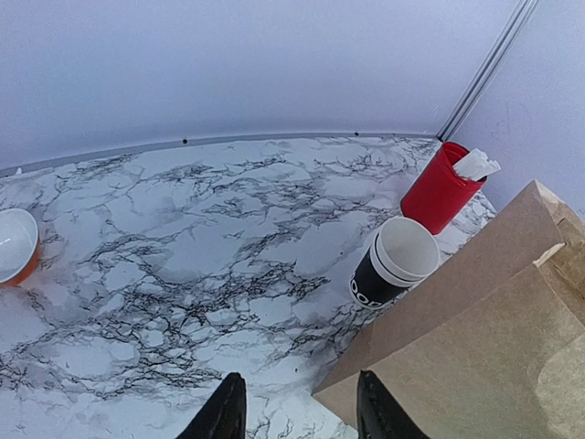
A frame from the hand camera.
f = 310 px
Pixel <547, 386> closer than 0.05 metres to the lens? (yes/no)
No
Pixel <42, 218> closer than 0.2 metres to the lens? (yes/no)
No
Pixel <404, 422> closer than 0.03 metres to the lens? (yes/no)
No
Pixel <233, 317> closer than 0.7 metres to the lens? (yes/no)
Yes
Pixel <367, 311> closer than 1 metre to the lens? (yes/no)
Yes
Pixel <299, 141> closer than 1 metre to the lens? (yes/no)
Yes
